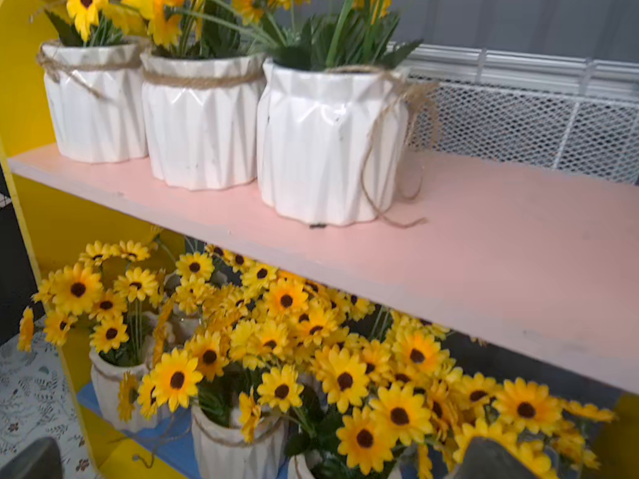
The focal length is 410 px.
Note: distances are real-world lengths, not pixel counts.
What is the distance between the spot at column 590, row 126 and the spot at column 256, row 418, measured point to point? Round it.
About 37 centimetres, straight-line.
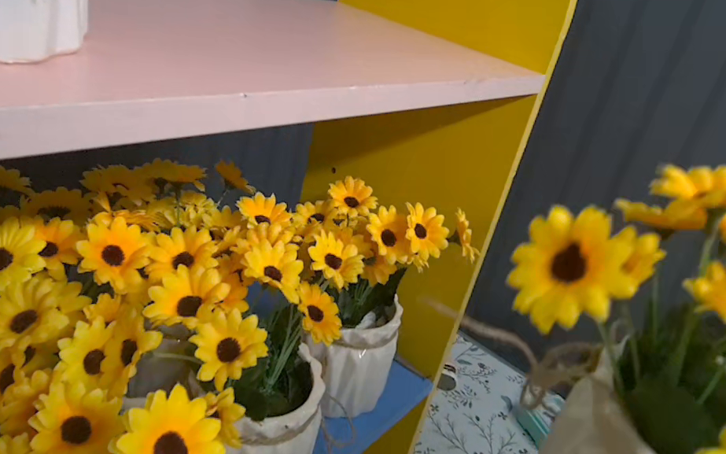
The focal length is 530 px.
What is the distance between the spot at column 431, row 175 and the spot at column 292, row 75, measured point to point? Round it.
About 25 centimetres, straight-line.
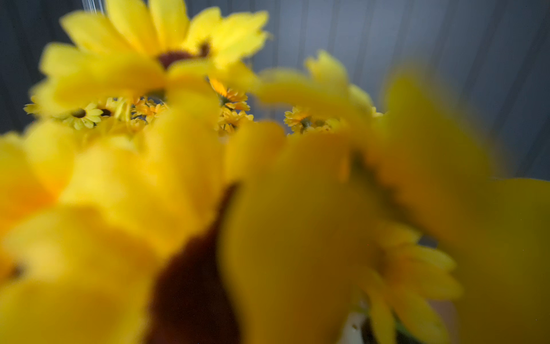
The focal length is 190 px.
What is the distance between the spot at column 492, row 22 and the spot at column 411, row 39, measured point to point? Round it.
About 11 centimetres, straight-line.
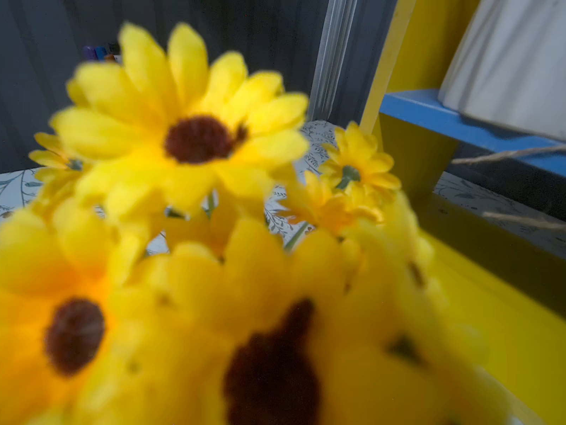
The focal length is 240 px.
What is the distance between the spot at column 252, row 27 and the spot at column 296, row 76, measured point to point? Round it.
About 16 centimetres, straight-line.
